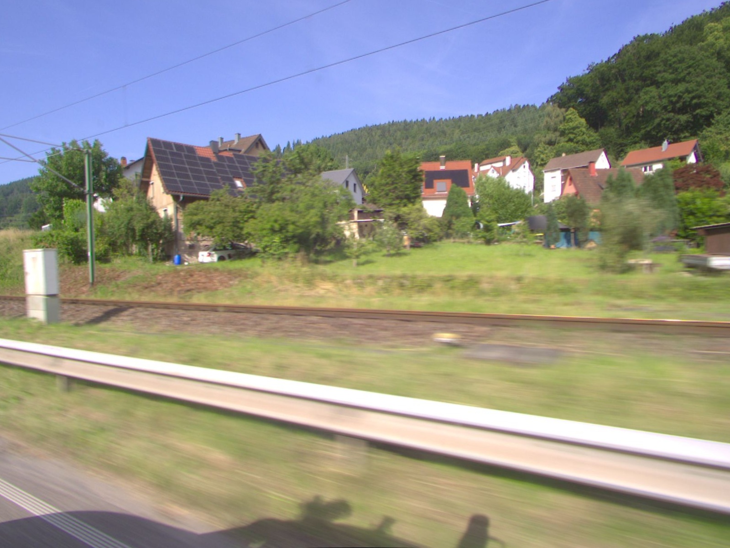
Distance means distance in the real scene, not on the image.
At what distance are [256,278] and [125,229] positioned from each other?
16.3 meters

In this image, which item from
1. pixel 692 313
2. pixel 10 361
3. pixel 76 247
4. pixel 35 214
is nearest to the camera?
pixel 10 361

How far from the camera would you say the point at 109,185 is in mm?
47060

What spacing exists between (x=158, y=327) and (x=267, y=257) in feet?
49.3

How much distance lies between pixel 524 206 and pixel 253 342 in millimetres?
57853

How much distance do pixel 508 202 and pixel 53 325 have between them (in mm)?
57232

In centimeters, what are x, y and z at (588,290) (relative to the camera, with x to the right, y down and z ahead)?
(654, 46, 1320)

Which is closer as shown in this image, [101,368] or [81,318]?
[101,368]

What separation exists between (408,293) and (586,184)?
4913cm

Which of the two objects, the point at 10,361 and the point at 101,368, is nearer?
the point at 101,368

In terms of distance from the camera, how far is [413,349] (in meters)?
6.72

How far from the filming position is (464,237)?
46.6 meters

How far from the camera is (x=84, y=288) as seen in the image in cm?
2419

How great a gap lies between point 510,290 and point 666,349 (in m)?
9.06

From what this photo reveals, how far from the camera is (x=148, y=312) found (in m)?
11.1

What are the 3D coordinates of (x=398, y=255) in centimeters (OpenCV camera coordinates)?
(224, -118, 3059)

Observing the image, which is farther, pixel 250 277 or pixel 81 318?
pixel 250 277

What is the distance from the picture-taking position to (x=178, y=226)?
33647mm

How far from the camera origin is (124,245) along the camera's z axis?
3678 centimetres

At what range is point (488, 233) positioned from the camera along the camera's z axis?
39.6 metres

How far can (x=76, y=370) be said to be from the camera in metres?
4.78

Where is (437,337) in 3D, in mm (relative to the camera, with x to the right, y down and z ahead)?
(1158, 969, 7135)

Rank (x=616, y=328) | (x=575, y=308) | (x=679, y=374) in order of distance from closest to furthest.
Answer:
(x=679, y=374) < (x=616, y=328) < (x=575, y=308)
